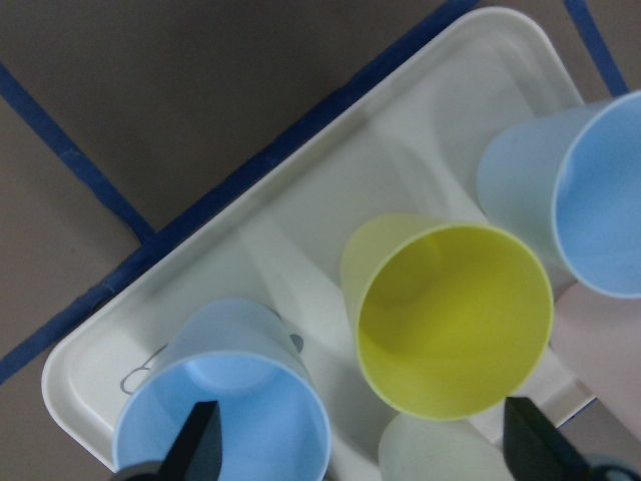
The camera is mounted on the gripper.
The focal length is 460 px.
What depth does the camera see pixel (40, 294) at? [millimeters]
226

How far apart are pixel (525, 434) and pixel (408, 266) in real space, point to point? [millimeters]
122

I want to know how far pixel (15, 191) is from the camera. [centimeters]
21.4

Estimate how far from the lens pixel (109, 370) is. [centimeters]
23.5

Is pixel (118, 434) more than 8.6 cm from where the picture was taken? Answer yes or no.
yes

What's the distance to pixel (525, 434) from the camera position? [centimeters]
12.9

